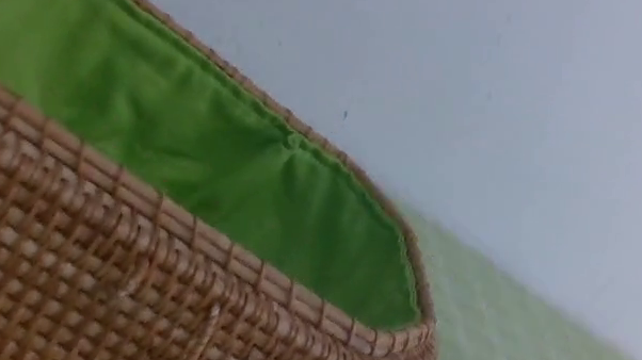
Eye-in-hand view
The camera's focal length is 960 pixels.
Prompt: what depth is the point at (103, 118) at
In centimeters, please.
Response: 45.7

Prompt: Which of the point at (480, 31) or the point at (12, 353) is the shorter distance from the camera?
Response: point at (12, 353)

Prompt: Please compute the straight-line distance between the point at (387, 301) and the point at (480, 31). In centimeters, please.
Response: 40.6

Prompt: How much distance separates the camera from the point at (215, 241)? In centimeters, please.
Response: 33.0

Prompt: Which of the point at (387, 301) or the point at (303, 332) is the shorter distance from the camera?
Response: point at (303, 332)

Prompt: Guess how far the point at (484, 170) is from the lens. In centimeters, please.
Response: 88.3

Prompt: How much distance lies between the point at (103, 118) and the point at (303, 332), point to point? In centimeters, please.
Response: 17.0

